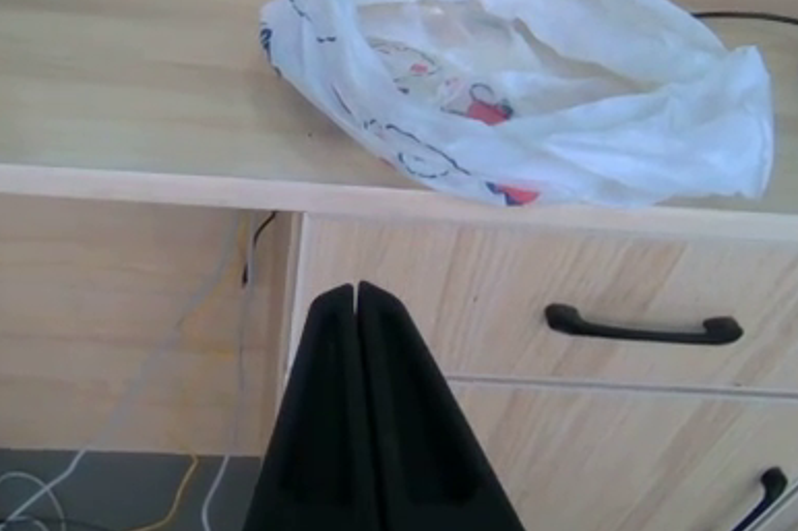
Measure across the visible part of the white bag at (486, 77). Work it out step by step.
True span ≈ 24.2 cm
Opposite edges: (286, 77), (768, 77)
Span in the image = 768 − 286 = 482 px
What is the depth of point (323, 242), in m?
0.38
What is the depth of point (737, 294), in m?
0.42
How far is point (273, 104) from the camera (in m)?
0.42
